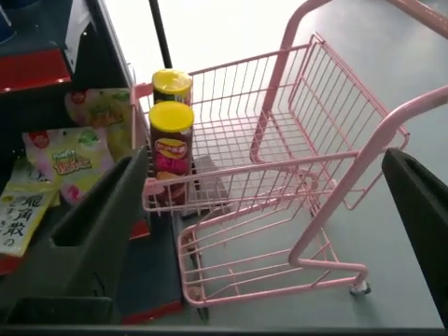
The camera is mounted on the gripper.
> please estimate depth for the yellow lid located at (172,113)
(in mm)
469 mm
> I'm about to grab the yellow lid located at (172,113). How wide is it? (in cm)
6.7 cm
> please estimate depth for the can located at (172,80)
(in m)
0.531 m
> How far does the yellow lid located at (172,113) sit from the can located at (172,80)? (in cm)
9.3 cm
